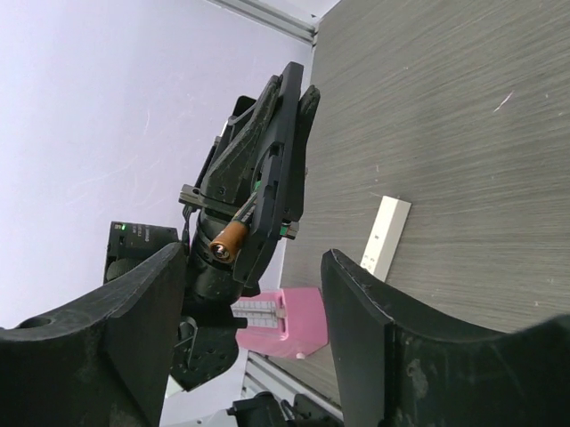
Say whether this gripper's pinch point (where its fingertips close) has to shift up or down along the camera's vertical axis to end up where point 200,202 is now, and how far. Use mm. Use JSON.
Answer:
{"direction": "up", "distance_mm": 24}

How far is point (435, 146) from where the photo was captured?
0.475 meters

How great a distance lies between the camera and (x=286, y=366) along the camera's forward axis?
667 millimetres

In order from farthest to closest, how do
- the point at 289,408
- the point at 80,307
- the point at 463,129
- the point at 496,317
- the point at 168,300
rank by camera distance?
the point at 289,408, the point at 463,129, the point at 496,317, the point at 168,300, the point at 80,307

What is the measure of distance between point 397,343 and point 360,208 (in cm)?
51.9

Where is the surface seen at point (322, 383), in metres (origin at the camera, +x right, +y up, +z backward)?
(0.055, -0.251, -0.569)

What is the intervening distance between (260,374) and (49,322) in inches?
28.68

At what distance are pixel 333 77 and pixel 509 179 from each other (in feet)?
1.422

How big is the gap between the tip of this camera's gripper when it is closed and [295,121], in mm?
87

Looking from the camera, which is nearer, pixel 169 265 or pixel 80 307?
pixel 80 307

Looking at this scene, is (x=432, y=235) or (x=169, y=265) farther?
(x=432, y=235)

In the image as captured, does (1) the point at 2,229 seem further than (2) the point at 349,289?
Yes

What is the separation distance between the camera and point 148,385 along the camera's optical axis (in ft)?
0.322

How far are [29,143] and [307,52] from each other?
1.972 feet

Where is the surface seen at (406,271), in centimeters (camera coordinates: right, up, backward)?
(14.6, -7.0, -47.3)

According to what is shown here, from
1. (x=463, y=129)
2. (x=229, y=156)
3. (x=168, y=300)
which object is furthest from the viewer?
(x=463, y=129)

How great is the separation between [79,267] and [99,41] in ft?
1.382

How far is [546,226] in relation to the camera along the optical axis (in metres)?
0.344

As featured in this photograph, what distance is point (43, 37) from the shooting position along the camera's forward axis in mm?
652

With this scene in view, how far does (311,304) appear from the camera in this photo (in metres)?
0.595

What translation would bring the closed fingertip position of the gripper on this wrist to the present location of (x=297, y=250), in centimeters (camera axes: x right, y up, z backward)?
(3.4, -5.1, -57.0)

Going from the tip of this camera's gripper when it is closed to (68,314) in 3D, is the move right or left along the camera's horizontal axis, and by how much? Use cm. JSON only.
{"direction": "left", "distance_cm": 3.4}

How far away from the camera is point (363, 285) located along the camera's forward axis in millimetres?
106

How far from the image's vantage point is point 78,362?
60 mm

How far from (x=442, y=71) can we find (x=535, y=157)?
0.595 ft

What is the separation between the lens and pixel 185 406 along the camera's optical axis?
0.746 meters

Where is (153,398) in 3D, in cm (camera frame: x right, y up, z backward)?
(-3.6, -5.1, -10.4)
